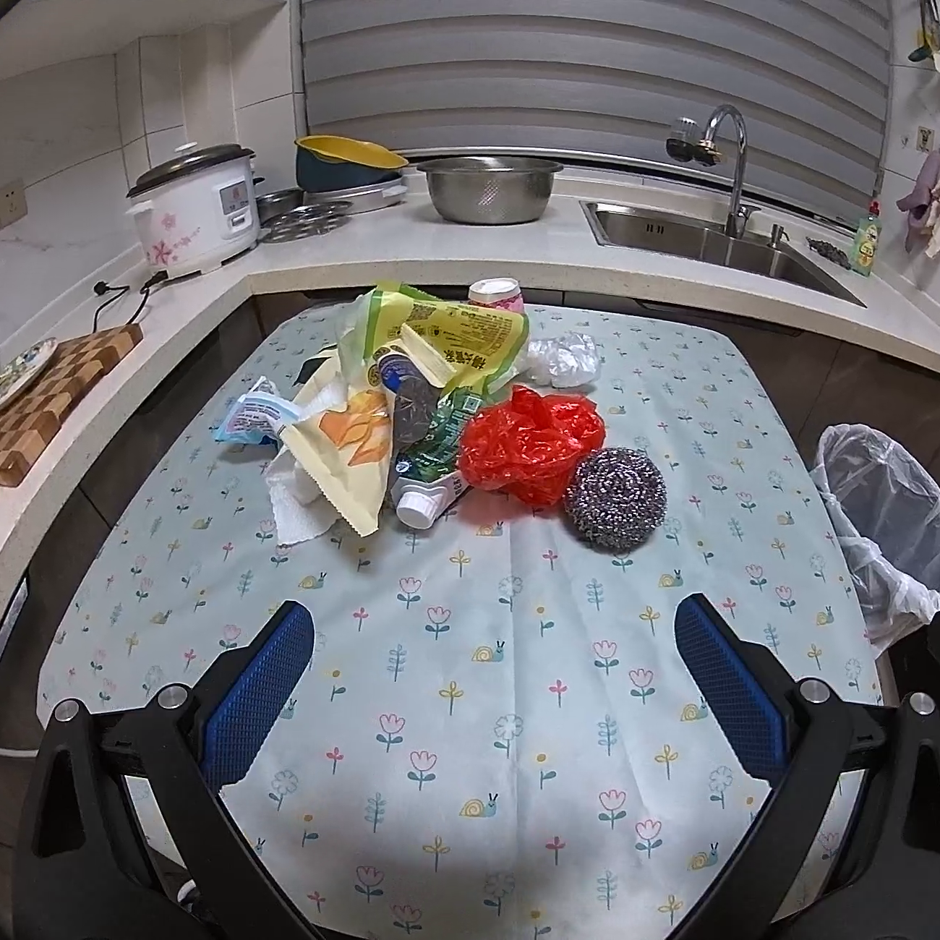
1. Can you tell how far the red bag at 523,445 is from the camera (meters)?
0.289 meters.
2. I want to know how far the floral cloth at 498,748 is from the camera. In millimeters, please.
215 millimeters.
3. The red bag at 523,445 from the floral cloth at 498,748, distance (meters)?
0.188 meters.
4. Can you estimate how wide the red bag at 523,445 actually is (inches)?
3.2 inches.
